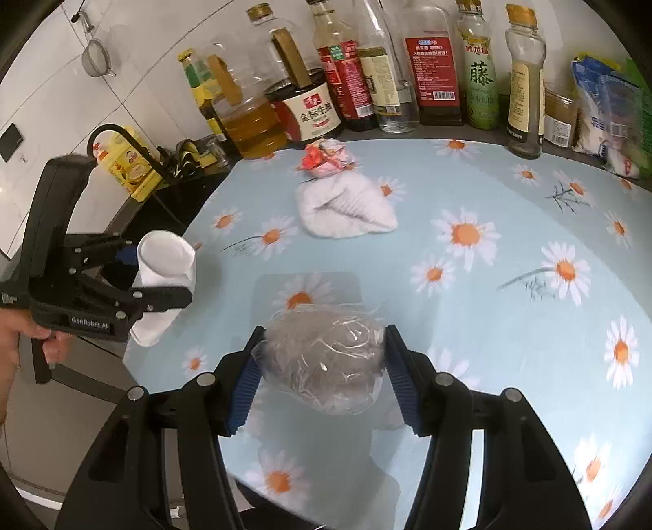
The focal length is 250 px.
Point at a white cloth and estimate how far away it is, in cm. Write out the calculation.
Pixel: (342, 205)
Opposite edges: (298, 211), (386, 199)
Size in pixels = √((386 − 298)² + (211 − 199)²) = 89 px
Physical size ≈ 8.1 cm
Distance = focal length × physical size ÷ size in pixels = 250 × 8.1 ÷ 89 = 22.8 cm
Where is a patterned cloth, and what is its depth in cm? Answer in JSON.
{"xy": [512, 269], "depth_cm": 16.3}
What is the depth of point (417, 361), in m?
0.087
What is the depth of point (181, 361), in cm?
22.9
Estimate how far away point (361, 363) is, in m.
0.103
